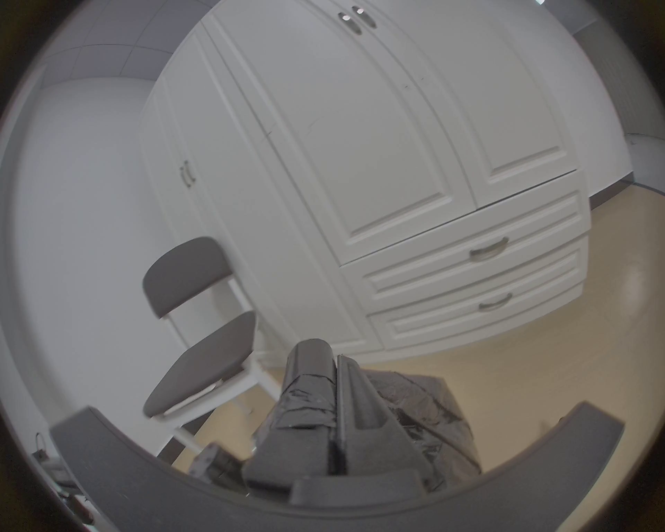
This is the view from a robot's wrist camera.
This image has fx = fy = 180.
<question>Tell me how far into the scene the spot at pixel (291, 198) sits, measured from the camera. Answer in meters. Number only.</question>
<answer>0.487</answer>
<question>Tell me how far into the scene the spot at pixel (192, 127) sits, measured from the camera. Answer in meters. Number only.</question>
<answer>0.475</answer>
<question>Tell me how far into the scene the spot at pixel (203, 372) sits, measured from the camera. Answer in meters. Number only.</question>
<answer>0.304</answer>
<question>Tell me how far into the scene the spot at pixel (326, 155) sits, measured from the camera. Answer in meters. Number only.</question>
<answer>0.411</answer>
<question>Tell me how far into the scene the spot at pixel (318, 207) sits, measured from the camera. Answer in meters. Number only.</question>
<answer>0.476</answer>
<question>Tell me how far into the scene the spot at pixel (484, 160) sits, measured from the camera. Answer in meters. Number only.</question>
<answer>0.300</answer>
